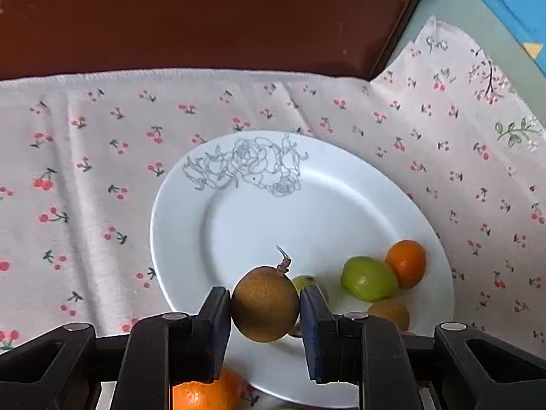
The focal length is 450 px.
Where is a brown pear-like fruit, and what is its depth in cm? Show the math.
Position in the image: (264, 304)
Edges: (237, 329), (292, 281)
Span in pixels = √((292 − 237)² + (329 − 281)²) = 73 px
Actual span ≈ 2.4 cm
Distance from the camera = focal length × actual span / span in pixels = 450 × 2.4 / 73 = 14.8 cm
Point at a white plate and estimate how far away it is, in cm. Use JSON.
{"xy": [257, 211], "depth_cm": 29.1}
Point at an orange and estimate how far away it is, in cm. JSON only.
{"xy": [204, 395], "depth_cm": 18.0}
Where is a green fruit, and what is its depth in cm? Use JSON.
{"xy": [367, 278], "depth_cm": 25.6}
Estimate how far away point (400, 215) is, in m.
0.326
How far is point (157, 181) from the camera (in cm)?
28.5
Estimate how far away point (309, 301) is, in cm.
13.4
